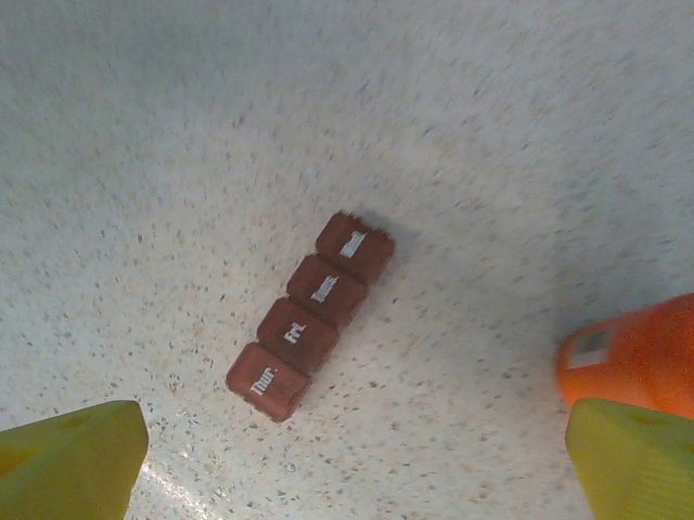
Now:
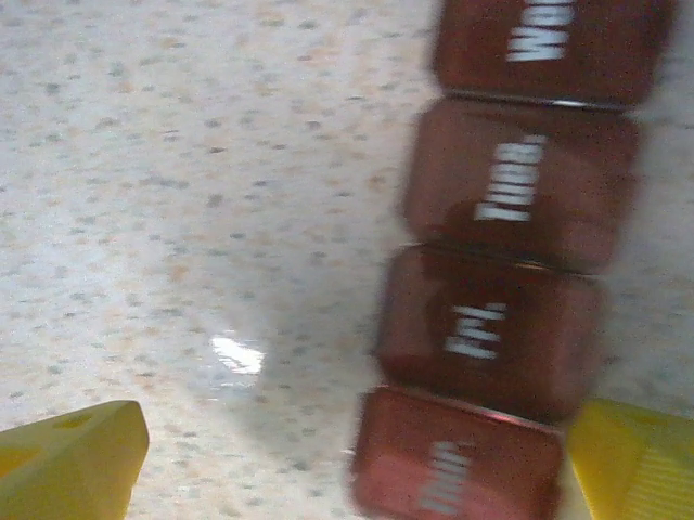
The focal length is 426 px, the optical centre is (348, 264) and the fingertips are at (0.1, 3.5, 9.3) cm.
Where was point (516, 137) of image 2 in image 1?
[333, 275]
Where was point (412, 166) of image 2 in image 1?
[296, 271]
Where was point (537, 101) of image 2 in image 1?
[344, 266]
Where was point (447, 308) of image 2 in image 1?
[290, 322]
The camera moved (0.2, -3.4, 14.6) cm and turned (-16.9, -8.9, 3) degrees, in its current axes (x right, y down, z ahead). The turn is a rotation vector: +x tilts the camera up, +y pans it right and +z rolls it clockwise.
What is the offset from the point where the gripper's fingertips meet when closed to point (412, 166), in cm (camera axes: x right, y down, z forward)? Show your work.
In image 1: (296, 271)
Lens distortion: too large to triangulate
Depth ≈ 8.3 cm
Right of the camera = (x - centre x) * depth / focal length = (412 - 348) * 8.3 / 426 = 1.2 cm
Down from the camera = (y - centre y) * depth / focal length = (166 - 264) * 8.3 / 426 = -1.9 cm
Offset = (right, down, depth) - fingertips = (1.2, -1.9, 8.3) - (0.1, 3.5, 9.3) = (1.1, -5.4, -1.0) cm
Between the fingers? no
